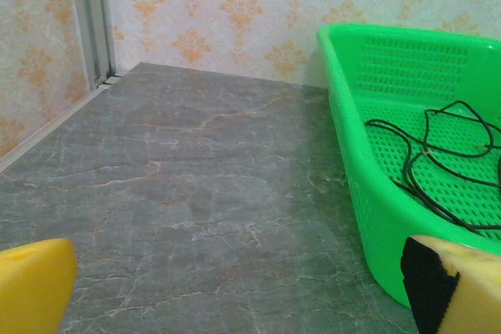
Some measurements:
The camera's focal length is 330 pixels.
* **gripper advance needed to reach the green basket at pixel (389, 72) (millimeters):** 365
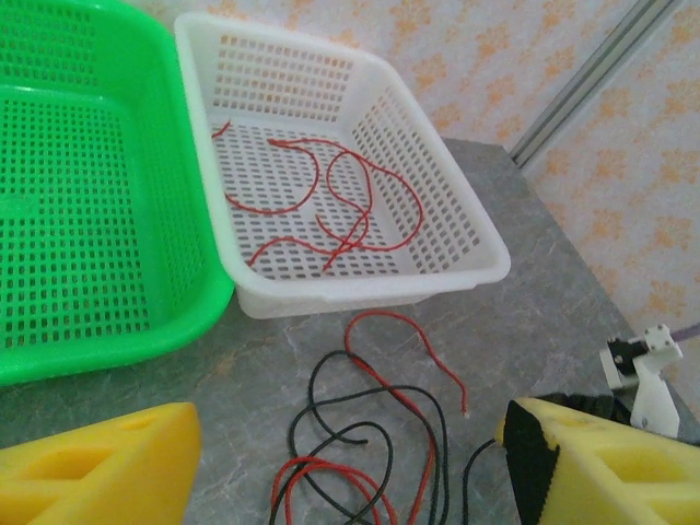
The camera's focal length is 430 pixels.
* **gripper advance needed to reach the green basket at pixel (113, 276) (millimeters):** 235
